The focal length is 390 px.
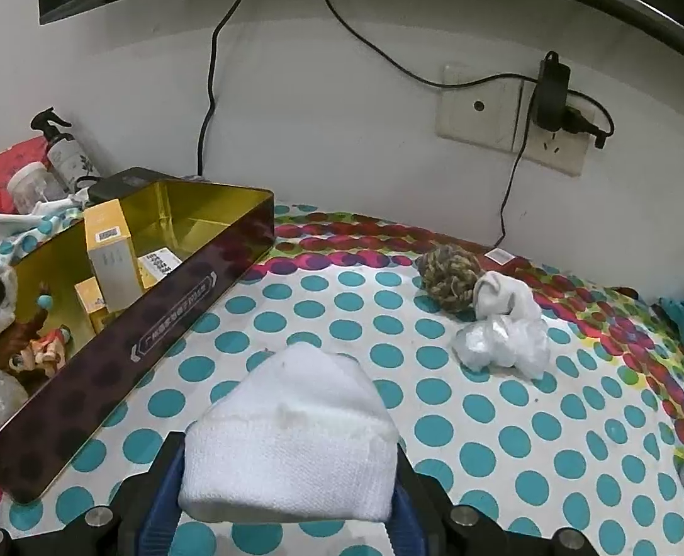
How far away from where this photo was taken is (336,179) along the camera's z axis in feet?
1.53

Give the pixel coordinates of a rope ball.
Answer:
(450, 279)

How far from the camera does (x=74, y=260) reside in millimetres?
306

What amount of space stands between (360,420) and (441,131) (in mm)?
391

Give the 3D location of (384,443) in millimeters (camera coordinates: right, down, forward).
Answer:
(10, 36, 80)

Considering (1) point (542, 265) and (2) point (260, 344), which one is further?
(1) point (542, 265)

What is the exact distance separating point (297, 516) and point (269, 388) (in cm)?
3.0

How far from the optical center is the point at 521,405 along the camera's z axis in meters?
0.24

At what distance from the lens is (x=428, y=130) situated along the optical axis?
0.41m

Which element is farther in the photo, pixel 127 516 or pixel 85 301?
pixel 85 301

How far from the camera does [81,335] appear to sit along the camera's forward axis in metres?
0.25

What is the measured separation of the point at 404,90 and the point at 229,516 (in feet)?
1.39

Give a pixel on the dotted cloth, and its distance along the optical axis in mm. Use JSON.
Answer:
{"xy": [502, 449], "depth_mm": 208}

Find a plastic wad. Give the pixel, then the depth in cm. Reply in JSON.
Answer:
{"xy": [502, 349], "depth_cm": 25.4}

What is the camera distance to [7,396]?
0.15 metres

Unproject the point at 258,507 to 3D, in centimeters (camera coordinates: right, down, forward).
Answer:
(-1.6, 4.6, 6.8)

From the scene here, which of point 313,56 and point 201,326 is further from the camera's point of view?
point 313,56

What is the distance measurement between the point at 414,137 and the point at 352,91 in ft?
0.28

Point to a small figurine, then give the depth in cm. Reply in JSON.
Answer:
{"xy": [43, 349], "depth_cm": 18.9}

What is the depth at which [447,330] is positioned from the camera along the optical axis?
300 millimetres

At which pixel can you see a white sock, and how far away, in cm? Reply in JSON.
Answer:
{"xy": [502, 292], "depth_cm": 27.8}

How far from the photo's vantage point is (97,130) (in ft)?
1.69
